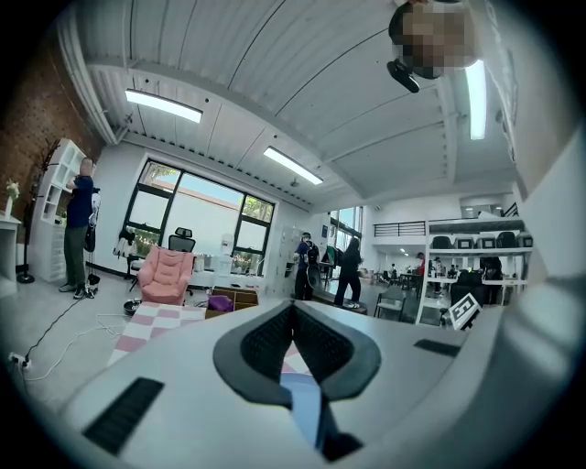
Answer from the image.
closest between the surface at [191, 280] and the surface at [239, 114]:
the surface at [239, 114]
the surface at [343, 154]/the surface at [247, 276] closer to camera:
the surface at [343, 154]
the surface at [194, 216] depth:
2.90 metres
